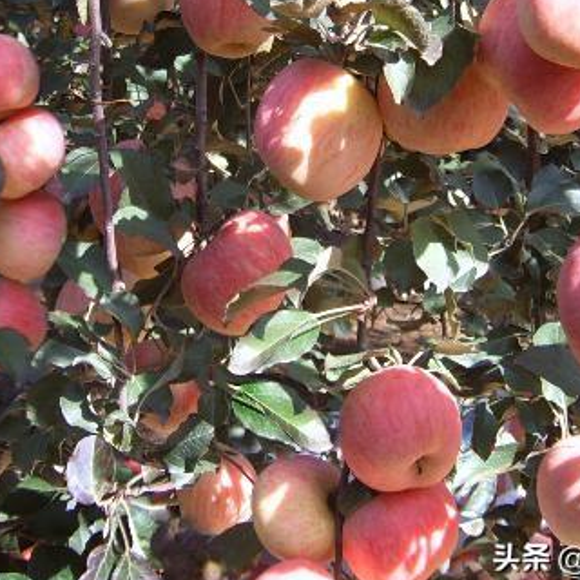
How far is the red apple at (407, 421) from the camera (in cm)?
89.1
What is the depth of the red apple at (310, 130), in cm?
85.1
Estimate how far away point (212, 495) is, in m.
1.275
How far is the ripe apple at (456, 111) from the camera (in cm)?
84.9
